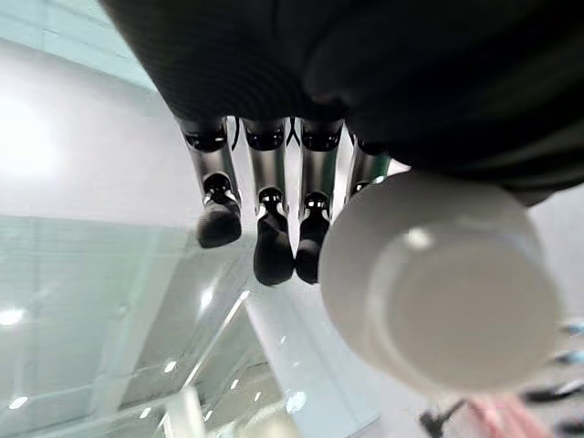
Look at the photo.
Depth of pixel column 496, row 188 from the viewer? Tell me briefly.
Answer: 66 mm.
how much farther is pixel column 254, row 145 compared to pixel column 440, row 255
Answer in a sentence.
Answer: Pixel column 254, row 145 is 66 mm farther back.
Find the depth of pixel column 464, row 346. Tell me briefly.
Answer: 62 mm or so.
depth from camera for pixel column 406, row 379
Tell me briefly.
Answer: 67 mm from the camera.
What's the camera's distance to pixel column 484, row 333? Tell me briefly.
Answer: 62 mm or so.
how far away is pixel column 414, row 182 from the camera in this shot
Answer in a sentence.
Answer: The depth is 73 mm.
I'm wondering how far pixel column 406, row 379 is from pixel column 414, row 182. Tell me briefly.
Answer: Close to 48 mm.
